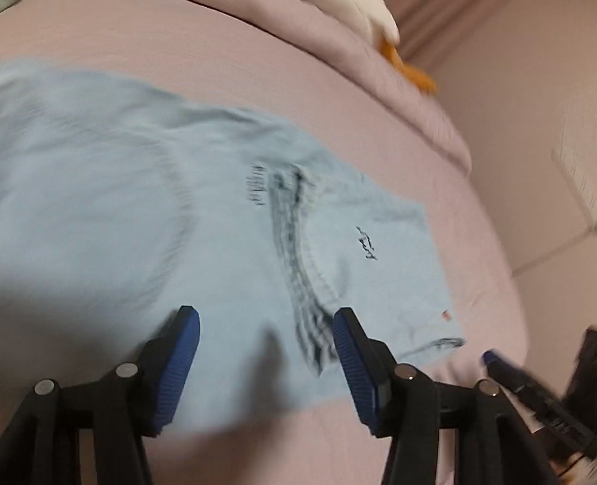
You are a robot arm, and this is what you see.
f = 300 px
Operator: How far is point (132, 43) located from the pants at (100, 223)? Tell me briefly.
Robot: Estimated: 0.201 meters.
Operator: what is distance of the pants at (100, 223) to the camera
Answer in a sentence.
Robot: The pants at (100, 223) sit about 0.115 meters away.
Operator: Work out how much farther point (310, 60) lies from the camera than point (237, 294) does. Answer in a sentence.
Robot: Point (310, 60) is 0.306 meters farther back.
